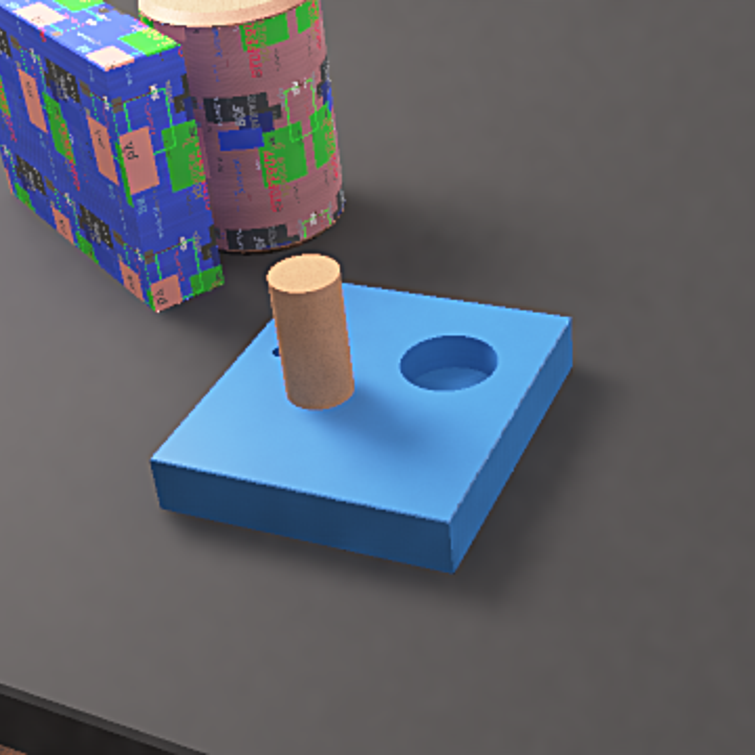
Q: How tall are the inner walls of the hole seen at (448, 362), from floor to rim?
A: 1.4 centimetres.
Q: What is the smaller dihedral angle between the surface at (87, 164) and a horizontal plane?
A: 90°.
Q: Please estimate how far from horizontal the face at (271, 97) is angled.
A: 90°.
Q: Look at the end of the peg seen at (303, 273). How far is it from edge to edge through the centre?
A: 2.4 centimetres.
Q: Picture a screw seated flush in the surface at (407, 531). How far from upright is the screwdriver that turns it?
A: 90°.
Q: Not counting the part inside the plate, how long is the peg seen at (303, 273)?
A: 4.7 centimetres.
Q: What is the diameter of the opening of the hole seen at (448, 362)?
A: 3.5 centimetres.
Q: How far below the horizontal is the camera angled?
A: 35°.
